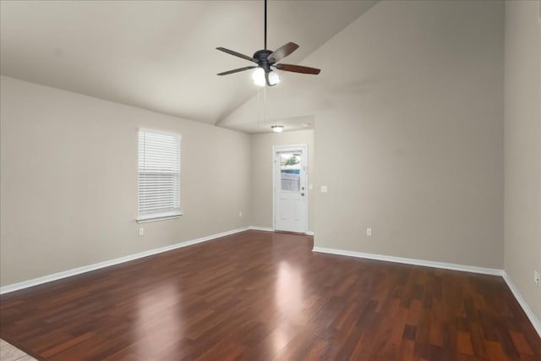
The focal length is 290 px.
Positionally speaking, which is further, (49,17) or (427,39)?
(427,39)

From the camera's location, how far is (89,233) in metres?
4.21

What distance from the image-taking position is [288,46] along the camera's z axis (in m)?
2.71

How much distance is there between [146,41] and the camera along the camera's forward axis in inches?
145

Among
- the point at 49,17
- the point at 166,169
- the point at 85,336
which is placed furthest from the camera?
the point at 166,169

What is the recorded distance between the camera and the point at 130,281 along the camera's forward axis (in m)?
3.72

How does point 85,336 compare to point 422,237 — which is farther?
point 422,237

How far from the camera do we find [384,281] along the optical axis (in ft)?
12.3

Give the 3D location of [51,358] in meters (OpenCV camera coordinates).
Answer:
(-1.60, 1.29, 2.13)

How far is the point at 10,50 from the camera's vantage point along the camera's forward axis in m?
3.11

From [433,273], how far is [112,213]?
4769 millimetres

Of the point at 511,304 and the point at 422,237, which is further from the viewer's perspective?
the point at 422,237

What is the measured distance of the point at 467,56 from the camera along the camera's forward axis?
4.11 meters

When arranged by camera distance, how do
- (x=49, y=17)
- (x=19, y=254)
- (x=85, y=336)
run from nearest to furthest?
(x=85, y=336) → (x=49, y=17) → (x=19, y=254)

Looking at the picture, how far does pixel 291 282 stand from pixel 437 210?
2.43 metres

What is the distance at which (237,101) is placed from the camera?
5922 mm

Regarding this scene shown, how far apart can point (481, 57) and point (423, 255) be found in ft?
9.59

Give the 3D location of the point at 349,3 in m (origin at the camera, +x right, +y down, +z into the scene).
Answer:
(1.21, -2.69, 4.46)

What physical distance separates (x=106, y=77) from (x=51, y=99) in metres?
0.74

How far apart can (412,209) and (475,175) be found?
95cm

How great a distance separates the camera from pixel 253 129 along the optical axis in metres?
6.91

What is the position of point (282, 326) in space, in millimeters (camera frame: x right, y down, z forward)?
(107, 1280, 2562)

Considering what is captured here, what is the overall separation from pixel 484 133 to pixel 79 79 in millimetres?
5488
